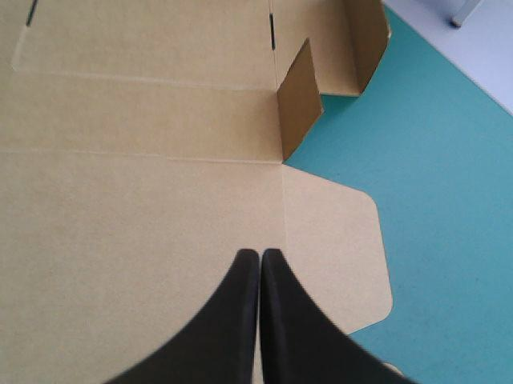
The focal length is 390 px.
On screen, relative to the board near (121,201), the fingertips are lower.
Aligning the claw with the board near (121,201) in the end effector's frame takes 125 mm to the left and 80 mm down.
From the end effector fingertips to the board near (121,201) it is 274 mm.
